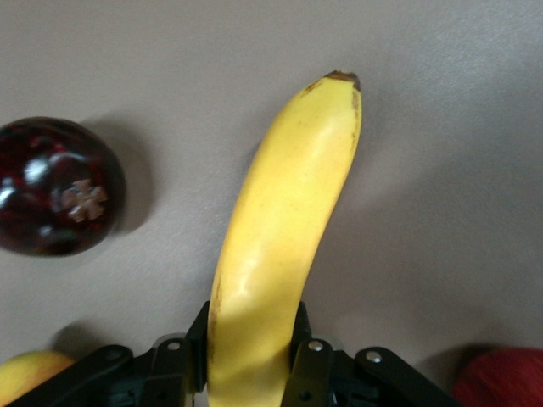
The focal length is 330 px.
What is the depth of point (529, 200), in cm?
15.6
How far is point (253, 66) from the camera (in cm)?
16.3
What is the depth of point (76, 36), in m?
0.17
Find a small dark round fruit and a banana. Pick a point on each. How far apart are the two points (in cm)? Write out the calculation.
Small dark round fruit: pixel (63, 188), depth ≈ 12.8 cm
Banana: pixel (302, 161), depth ≈ 11.9 cm
Difference in the image plane ≈ 9.4 cm
Depth difference = 12.8 - 11.9 = 0.9 cm
Distance = sqrt(difference in the image plane^2 + depth difference^2) = sqrt(9.4^2 + 0.9^2) = 9.4 cm
